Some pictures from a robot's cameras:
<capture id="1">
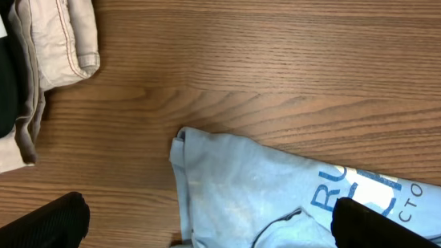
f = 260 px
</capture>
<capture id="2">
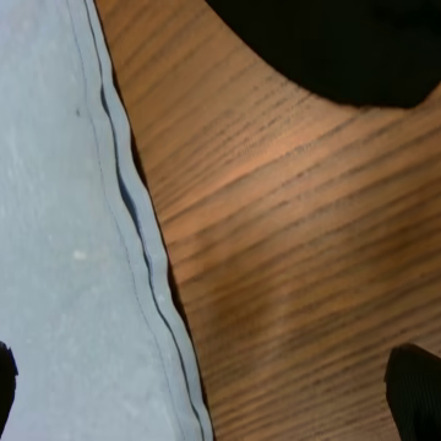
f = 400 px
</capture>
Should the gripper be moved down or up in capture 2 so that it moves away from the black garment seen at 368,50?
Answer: down
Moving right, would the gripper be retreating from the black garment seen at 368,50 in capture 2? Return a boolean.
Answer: false
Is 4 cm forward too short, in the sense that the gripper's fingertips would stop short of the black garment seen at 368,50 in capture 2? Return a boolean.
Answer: true
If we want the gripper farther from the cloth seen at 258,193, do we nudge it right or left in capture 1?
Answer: left
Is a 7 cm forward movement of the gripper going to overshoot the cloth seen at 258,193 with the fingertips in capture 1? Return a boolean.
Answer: false
